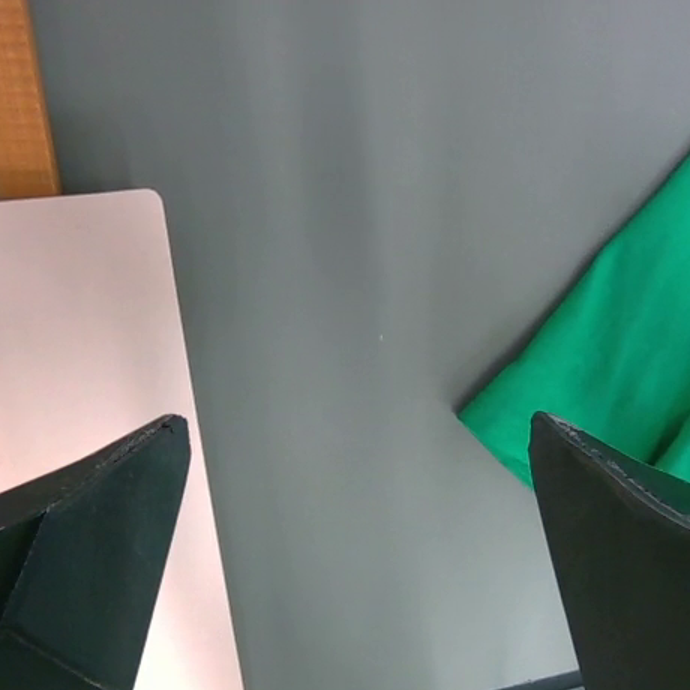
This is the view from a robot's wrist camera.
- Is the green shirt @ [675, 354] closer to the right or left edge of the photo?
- right
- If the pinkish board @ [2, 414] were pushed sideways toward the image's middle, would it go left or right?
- right
